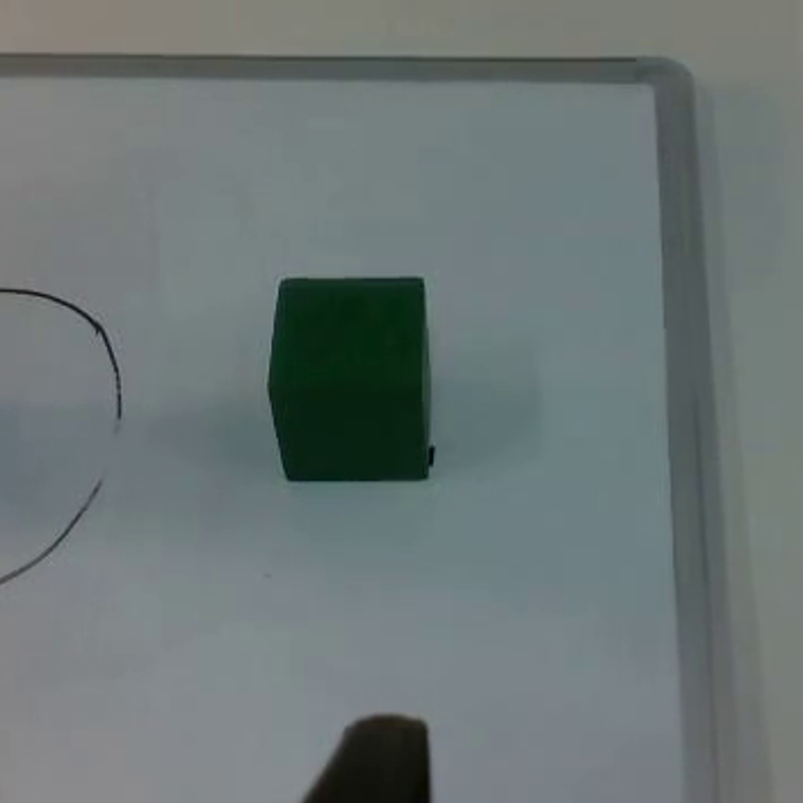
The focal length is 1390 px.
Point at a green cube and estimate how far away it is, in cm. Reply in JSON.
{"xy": [350, 338], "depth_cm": 43.9}
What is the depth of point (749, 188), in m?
0.56
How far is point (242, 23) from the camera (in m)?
0.65
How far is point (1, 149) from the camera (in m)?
0.59
